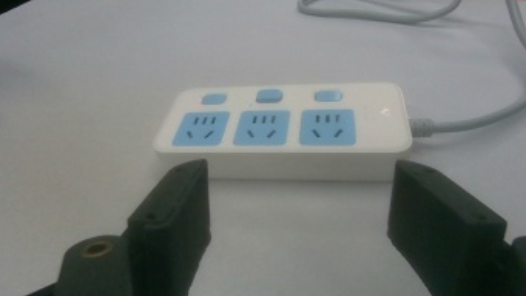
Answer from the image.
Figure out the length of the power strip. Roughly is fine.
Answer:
approx. 16 cm
